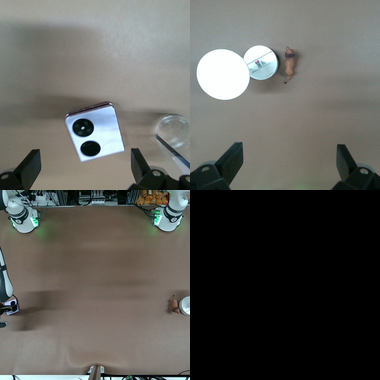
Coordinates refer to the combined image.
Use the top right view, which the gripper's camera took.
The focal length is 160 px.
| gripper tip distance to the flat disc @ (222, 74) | 28.8 centimeters. |
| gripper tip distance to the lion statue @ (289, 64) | 40.0 centimeters. |
